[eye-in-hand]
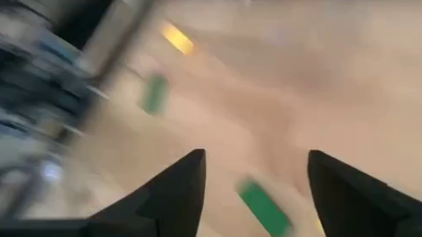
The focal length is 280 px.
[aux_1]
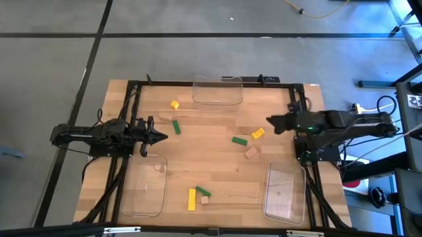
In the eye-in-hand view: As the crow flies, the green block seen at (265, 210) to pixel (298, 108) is 13cm.
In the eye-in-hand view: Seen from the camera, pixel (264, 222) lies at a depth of 30cm.
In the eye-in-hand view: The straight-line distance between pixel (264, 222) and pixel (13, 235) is 29cm.
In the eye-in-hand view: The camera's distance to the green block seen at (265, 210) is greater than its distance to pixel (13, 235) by 26cm.
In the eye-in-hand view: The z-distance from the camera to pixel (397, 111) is 25cm.
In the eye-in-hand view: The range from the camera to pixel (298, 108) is 33cm.
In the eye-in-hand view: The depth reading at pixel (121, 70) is 66cm.
